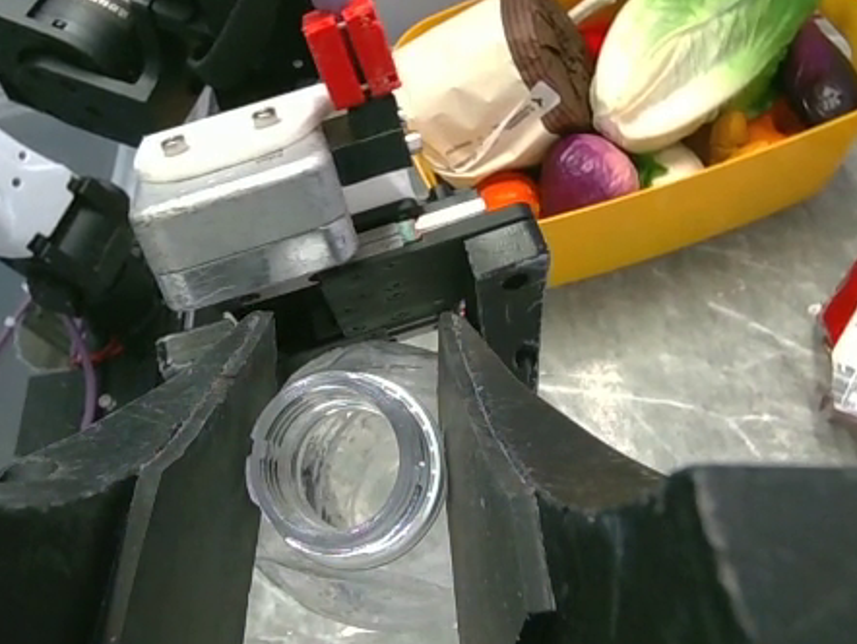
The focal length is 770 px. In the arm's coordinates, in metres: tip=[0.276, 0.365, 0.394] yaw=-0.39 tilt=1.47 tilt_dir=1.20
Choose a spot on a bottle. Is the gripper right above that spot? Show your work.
Bottle: at (322, 489)
Going straight down, the gripper lands at: (500, 612)
Offset right in the image ≈ -0.003 m
Offset up in the image ≈ -0.032 m, after correcting for the viewing angle (in raw pixels, the point is above the landing spot)
Image right, in the arm's axes = (cos(yaw), sin(yaw)) = (cos(-0.39), sin(-0.39)) = (0.925, -0.380)
Image up, in the arm's axes = (-sin(yaw), cos(yaw)) = (0.380, 0.925)
Move = offset right × image right + offset up × image up = -0.003 × (0.925, -0.380) + (-0.032) × (0.380, 0.925) = (-0.015, -0.028) m
New position = tip + move = (0.276, 0.365) + (-0.015, -0.028) = (0.261, 0.337) m
Distance to move = √((-0.015)² + (-0.028)²) = 0.032 m
Lined up (within 0.02 m)? 0.032 ≥ 0.02, so no
